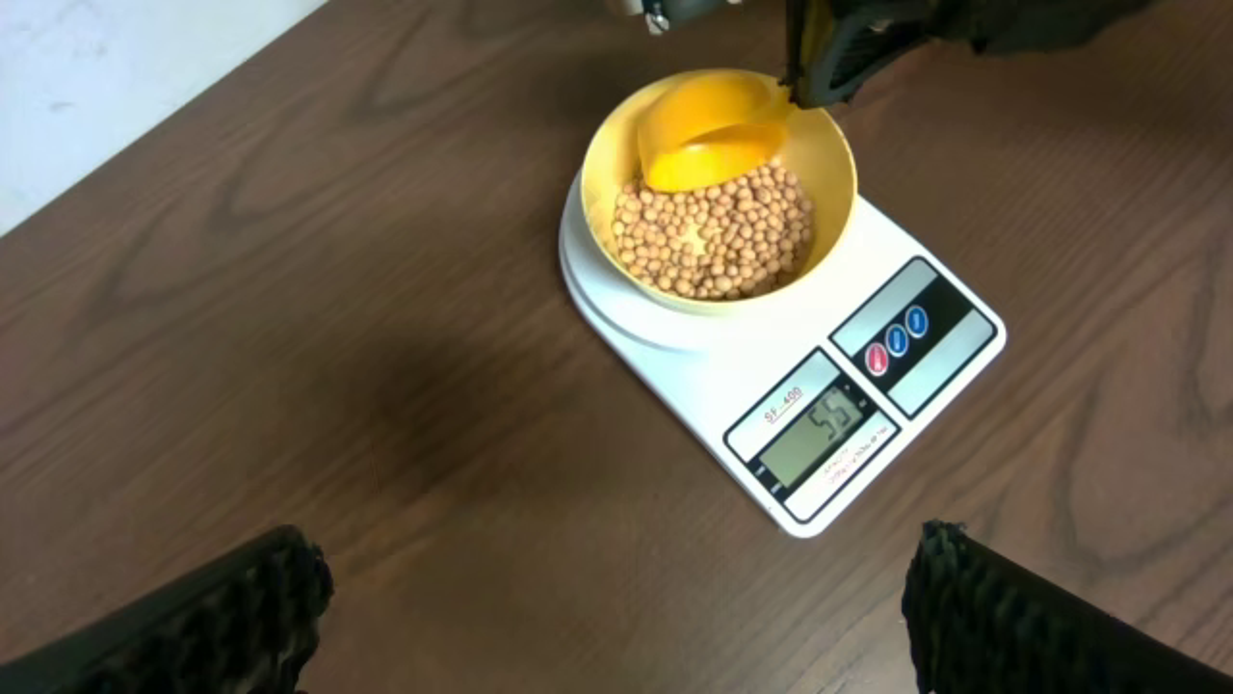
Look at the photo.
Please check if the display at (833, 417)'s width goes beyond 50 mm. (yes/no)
No
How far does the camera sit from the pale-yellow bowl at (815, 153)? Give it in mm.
Its depth is about 290 mm.
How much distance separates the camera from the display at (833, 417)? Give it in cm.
Depth: 29.9 cm.
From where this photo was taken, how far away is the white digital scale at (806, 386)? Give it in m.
About 0.301 m.
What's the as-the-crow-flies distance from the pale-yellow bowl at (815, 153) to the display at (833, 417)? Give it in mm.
It comes to 124 mm.
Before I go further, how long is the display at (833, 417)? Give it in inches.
I make the display at (833, 417) about 2.0 in.
